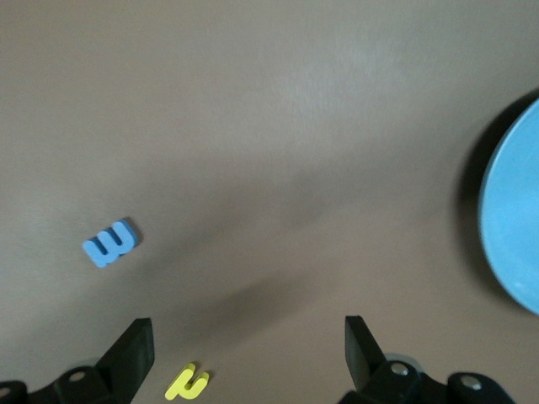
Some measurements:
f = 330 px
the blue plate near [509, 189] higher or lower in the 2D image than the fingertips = higher
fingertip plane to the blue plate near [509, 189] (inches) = 3.7
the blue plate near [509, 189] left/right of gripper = right
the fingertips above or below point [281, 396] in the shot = above
